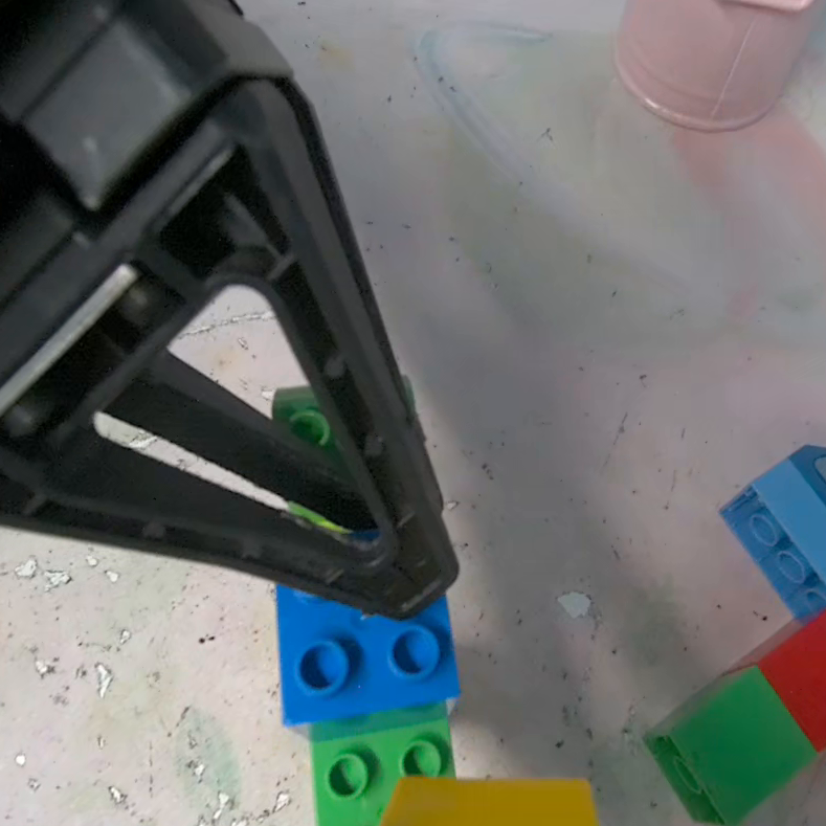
### Centring the green brick seen at column 732, row 744 horizontally in the frame: does it need to travel right or left?
A: right
B: left
B

### Looking at this image, is the green brick seen at column 732, row 744 narrow enough for a gripper whose fingers open to 2 cm?
A: Yes
B: No
B

